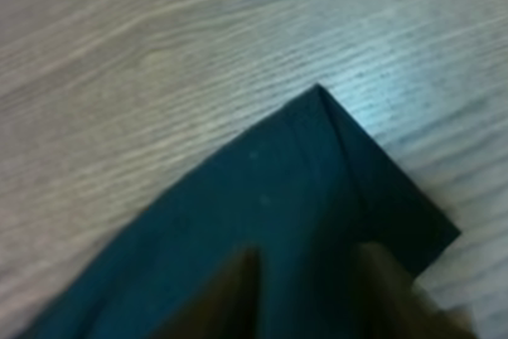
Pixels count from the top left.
how far the dark fabric near (300, 192) from gripper fingers
Reply in plain English. Answer: The gap is 103 mm.
